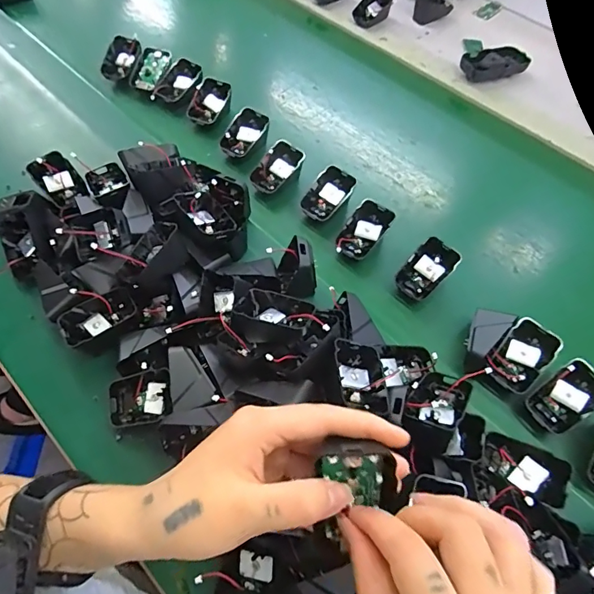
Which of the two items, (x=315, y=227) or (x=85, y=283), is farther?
(x=315, y=227)

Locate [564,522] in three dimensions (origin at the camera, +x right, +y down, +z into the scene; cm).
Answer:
(20.7, 17.4, 33.8)

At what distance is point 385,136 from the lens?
621 mm

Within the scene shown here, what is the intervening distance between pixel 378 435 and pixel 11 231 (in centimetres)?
45.9

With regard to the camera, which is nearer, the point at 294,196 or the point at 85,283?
the point at 85,283

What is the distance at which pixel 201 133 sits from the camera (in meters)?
0.62

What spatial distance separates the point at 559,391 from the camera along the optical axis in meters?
0.42

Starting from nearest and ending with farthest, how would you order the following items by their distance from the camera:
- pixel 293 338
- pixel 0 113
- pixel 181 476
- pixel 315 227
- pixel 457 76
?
1. pixel 181 476
2. pixel 293 338
3. pixel 315 227
4. pixel 0 113
5. pixel 457 76

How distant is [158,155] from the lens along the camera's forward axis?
518 millimetres

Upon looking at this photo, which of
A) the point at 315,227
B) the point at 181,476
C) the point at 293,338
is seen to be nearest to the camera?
the point at 181,476

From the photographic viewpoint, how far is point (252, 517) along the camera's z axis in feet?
0.69

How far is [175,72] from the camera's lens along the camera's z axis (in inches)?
24.89

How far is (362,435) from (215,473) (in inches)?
3.14

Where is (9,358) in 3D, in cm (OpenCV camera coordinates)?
(-28.6, 6.1, 43.6)

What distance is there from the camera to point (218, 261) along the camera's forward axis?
459mm

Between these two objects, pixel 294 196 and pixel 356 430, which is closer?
pixel 356 430

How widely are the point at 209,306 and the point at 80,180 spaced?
0.25 meters

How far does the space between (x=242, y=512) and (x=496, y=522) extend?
12.2 centimetres

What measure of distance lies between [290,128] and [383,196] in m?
0.18

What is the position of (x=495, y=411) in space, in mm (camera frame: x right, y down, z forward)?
(200, 115, 441)

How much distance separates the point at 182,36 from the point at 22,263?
31.67 inches

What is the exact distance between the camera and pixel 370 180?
581mm

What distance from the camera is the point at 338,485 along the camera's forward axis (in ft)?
0.75
